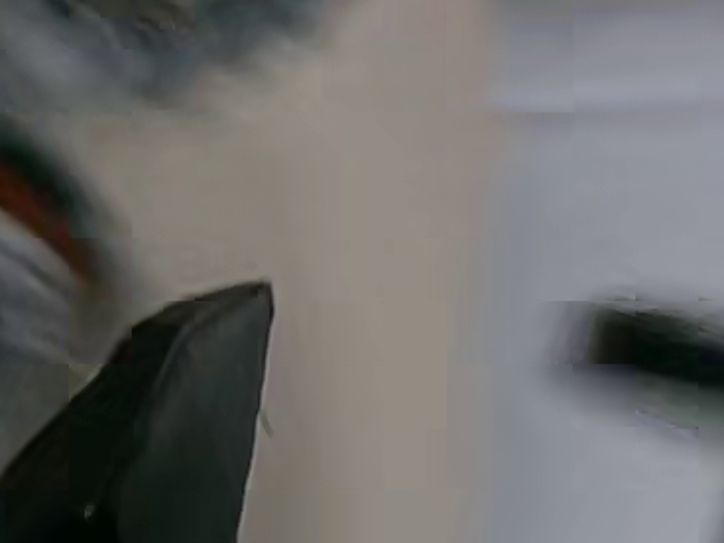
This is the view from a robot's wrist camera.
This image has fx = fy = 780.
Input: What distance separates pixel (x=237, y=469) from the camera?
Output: 0.095 metres
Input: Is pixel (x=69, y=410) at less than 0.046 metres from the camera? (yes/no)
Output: no
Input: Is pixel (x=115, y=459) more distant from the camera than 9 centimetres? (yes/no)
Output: no
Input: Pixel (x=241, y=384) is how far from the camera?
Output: 0.099 metres
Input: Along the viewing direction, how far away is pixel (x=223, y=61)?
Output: 0.169 metres
